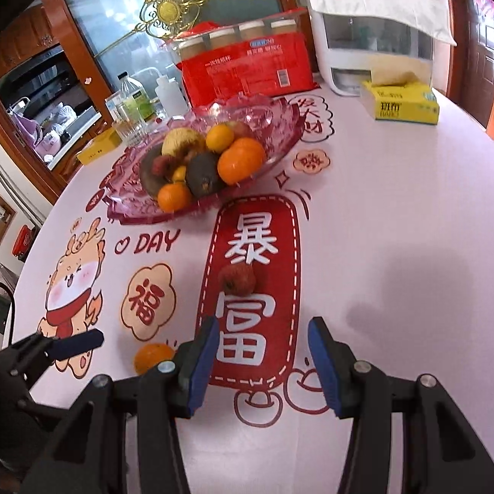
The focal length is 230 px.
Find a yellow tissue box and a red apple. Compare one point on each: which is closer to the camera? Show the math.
Yellow tissue box: at (411, 102), depth: about 26.0 cm
Red apple: at (236, 278), depth: about 19.0 cm
Compare the depths: 19.0 < 26.0
Answer: red apple
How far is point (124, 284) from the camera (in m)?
0.249
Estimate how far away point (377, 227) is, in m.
0.214
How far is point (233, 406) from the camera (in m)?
0.161
